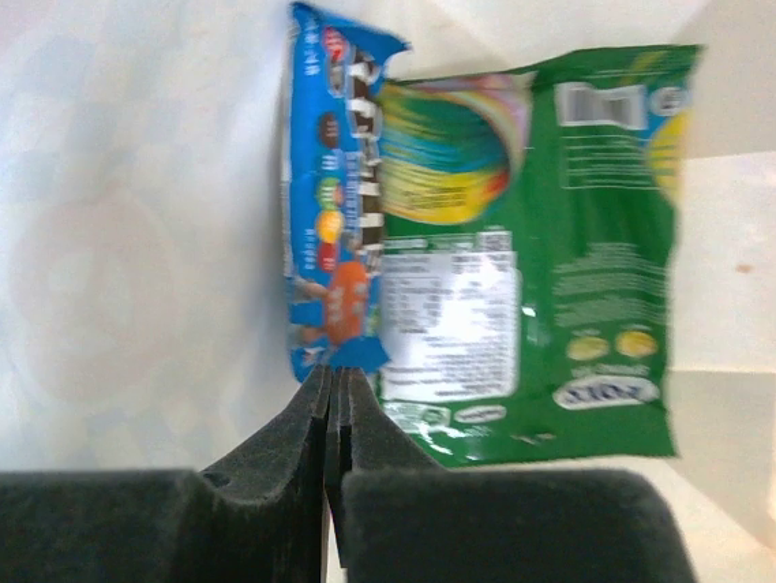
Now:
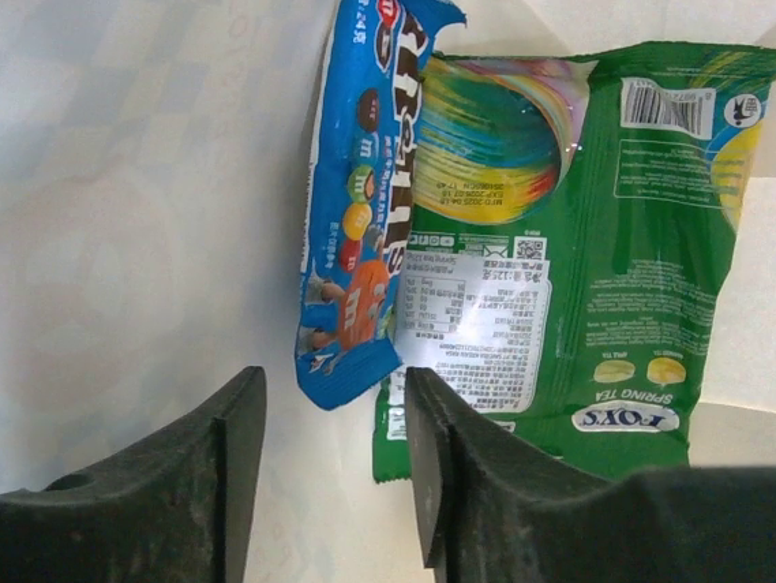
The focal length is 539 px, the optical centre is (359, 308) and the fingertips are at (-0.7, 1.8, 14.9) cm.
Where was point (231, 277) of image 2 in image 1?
[225, 285]
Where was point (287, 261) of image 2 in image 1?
[272, 268]
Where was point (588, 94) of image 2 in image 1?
[531, 101]
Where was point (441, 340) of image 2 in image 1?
[423, 334]
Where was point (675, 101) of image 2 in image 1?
[608, 99]
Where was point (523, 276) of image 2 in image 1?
[491, 268]
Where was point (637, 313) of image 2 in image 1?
[601, 292]
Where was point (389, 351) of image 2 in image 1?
[377, 347]
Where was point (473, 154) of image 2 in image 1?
[434, 163]
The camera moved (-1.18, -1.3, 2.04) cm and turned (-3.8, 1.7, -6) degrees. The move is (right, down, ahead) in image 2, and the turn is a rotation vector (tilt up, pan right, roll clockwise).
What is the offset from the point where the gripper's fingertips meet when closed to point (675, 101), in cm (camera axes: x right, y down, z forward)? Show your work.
In image 1: (608, 99)
Lens distortion: small
Corrected for the turn = (608, 99) rotated by (3.8, -1.7, 6) degrees = (618, 87)
Shift in x = 618 - 675 = -57 px
Pixels from centre = 618 - 359 = 259 px
Depth = (focal length · move right - pixels from centre · move ahead) / shift = (539 · (-1.18) - 259 · 2.04) / (-57) = (-636.02 - 528.36) / (-57) = -1164.38 / (-57) = 20.4 cm
Right of the camera ≈ 12.1 cm
Down from the camera ≈ -7.9 cm
Offset = (right, down, depth) - fingertips = (12.1, -7.9, 20.4) - (-0.7, 1.8, 14.9) = (12.8, -9.7, 5.5) cm
Between the fingers? no
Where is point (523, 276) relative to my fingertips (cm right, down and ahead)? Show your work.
In image 1: (491, 268)
Lens distortion: small
Corrected for the turn = (491, 268) rotated by (3.8, -1.7, 6) degrees = (480, 246)
Shift in x = 480 - 523 = -43 px
Pixels from centre = 480 - 359 = 121 px
Depth = (focal length · move right - pixels from centre · move ahead) / shift = (539 · (-1.18) - 121 · 2.04) / (-43) = (-636.02 - 246.84) / (-43) = -882.86 / (-43) = 20.5 cm
Right of the camera = (x - centre x) · depth / focal length = (523 - 359) · 20.5 / 539 = 6.2 cm
Down from the camera = (y - centre y) · depth / focal length = (276 - 308) · 20.5 / 539 = -1.2 cm
Offset = (right, down, depth) - fingertips = (6.2, -1.2, 20.5) - (-0.7, 1.8, 14.9) = (6.9, -3.0, 5.6) cm
Between the fingers? no
